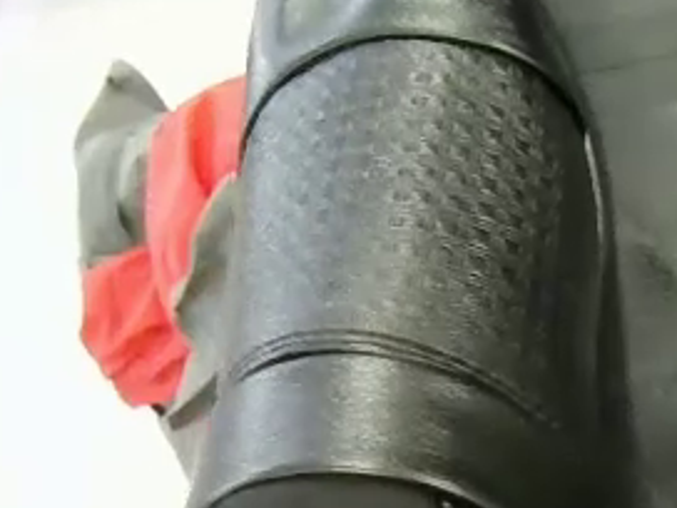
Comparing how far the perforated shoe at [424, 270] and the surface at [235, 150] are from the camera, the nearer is the perforated shoe at [424, 270].
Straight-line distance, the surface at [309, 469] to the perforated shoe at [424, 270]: 39 mm.
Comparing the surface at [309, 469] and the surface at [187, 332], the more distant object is the surface at [187, 332].
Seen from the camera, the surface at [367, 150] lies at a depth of 167 mm.
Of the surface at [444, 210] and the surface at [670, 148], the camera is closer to the surface at [444, 210].
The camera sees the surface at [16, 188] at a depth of 2393 mm.
